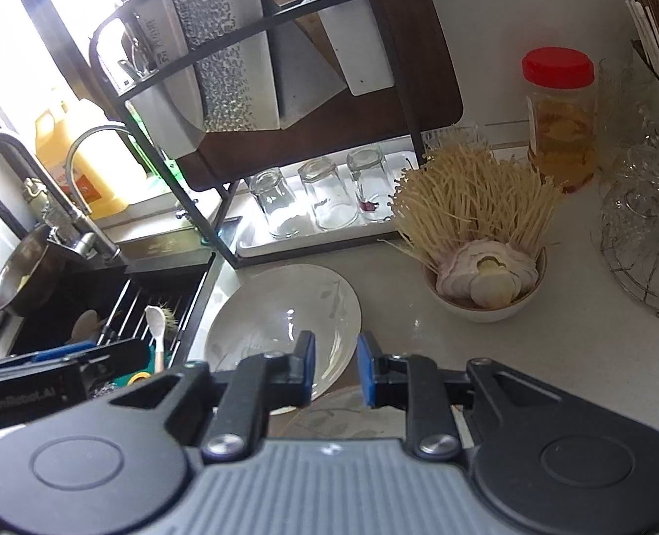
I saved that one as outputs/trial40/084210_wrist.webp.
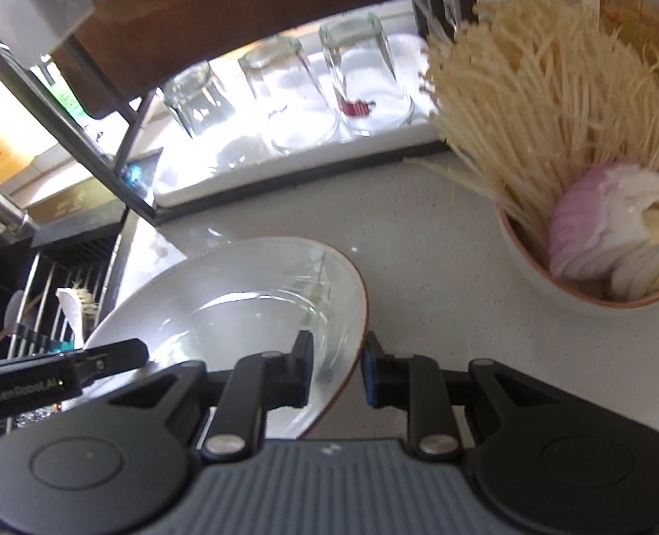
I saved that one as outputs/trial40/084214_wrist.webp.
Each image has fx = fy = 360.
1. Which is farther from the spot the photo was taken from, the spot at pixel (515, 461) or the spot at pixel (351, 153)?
That's the spot at pixel (351, 153).
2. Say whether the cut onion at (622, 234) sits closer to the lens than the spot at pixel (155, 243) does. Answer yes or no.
Yes
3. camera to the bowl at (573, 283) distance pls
Roughly 12.8 cm.
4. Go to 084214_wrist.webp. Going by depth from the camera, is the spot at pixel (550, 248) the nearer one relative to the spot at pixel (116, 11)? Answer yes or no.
Yes
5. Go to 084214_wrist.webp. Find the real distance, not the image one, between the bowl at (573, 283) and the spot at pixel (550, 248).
approx 2.0 cm
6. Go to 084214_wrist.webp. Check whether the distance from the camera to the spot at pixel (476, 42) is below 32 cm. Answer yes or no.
Yes
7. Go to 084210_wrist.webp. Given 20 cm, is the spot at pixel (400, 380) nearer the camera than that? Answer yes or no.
Yes
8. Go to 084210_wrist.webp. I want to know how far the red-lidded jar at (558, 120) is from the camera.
Its depth is about 34.6 cm.
